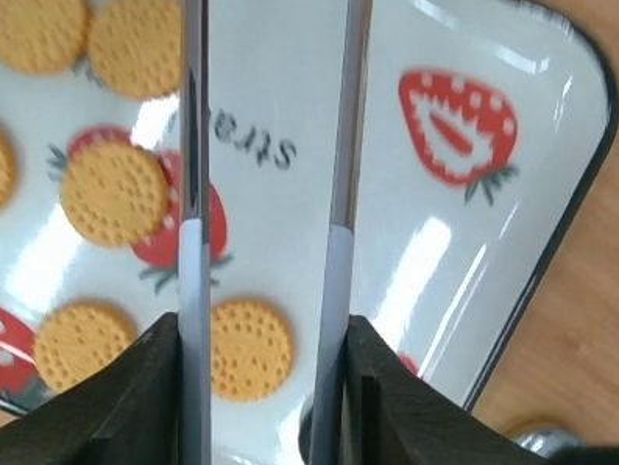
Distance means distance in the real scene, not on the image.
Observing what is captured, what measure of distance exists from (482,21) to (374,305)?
13.5 centimetres

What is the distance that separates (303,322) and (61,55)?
16.1cm

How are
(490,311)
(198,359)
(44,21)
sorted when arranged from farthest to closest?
(490,311), (44,21), (198,359)

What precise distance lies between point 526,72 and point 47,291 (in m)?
0.241

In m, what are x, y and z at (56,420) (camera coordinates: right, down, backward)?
(-0.033, 0.024, -0.085)

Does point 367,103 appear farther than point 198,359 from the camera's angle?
Yes

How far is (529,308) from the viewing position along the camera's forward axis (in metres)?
0.319

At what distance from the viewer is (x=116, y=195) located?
298 mm

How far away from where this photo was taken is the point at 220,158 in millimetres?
306

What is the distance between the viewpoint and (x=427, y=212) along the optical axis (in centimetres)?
30.9

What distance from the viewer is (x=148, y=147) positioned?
0.305 m

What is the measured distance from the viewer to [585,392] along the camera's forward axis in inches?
12.81

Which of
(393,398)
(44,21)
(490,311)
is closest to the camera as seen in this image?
(393,398)

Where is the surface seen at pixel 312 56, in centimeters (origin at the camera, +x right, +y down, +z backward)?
(0.1, -7.8, -29.9)

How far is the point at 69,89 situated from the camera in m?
0.301

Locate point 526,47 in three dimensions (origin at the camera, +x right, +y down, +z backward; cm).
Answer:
(9.4, -8.0, -29.5)

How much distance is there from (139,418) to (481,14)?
25.4 cm

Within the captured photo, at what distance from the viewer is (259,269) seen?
312 mm

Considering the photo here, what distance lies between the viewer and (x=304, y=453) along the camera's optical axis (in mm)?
323

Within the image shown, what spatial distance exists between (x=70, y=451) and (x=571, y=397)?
30.1 cm

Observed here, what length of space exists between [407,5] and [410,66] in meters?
0.026

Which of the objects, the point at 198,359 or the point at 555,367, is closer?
the point at 198,359

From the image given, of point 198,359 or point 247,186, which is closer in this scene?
point 198,359
